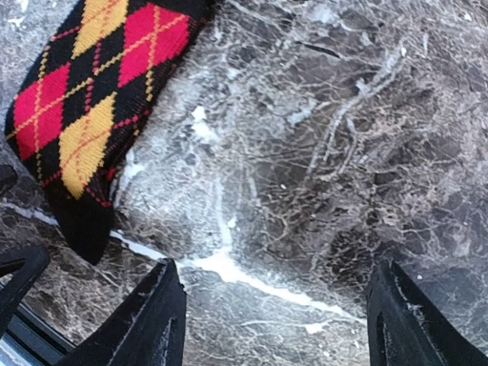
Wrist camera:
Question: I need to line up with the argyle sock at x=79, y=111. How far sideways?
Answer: Left 3.9 in

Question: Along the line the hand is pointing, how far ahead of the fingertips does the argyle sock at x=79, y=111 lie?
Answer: 3.2 in

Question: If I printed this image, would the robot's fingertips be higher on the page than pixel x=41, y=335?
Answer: Yes

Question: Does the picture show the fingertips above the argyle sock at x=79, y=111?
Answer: No

